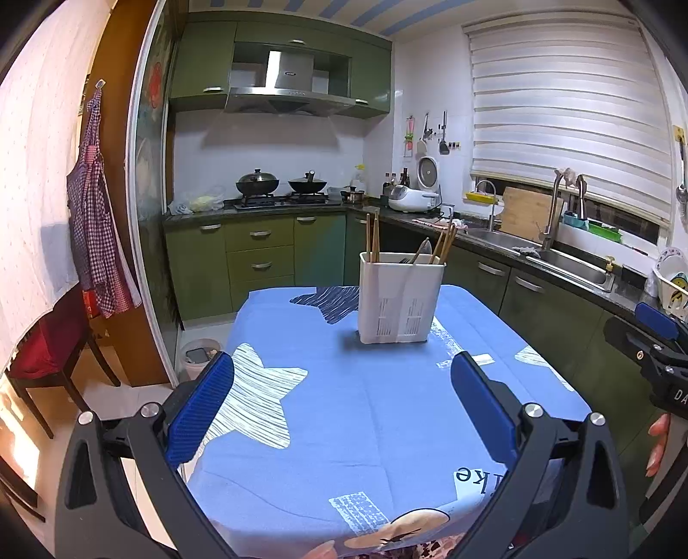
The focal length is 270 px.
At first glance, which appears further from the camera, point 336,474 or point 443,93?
point 443,93

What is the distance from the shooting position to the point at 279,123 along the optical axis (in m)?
1.913

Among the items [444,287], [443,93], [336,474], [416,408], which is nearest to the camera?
[336,474]

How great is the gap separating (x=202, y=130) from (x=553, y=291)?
2.412m

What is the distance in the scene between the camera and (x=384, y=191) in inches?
79.10

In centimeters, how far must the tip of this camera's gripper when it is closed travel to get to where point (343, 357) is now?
32.7

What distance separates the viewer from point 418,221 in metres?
1.347

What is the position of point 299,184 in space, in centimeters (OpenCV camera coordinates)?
(-32.2, -72.7, 188.0)

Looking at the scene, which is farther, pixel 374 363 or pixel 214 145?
pixel 214 145

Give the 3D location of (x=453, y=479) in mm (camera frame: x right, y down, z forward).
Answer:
(127, 226, 218)

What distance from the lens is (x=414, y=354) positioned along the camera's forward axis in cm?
45.0

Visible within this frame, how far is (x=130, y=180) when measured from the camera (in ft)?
2.445

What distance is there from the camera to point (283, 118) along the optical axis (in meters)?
1.910

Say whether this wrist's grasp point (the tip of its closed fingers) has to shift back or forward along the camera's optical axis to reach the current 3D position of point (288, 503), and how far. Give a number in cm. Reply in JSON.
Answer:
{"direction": "forward", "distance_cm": 6.5}

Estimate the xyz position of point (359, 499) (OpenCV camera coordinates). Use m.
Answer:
(0.018, 0.226, 0.206)

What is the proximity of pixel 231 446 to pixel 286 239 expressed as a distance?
5.288ft

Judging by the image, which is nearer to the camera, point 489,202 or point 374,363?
point 374,363

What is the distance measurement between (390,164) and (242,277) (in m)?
1.495

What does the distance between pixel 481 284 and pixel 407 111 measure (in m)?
1.686

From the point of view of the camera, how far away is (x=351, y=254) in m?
1.948

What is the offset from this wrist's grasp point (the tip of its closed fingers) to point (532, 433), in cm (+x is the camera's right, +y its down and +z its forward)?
(5.5, 0.9, -7.9)

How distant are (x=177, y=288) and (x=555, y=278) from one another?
6.585 feet

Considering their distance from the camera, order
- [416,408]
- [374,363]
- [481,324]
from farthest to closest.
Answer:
[481,324] > [374,363] > [416,408]

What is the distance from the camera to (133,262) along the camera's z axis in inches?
34.16

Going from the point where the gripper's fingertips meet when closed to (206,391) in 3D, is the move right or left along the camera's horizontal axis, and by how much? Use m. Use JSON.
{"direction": "left", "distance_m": 0.051}

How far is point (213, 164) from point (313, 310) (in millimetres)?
1841

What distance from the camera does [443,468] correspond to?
9.28 inches
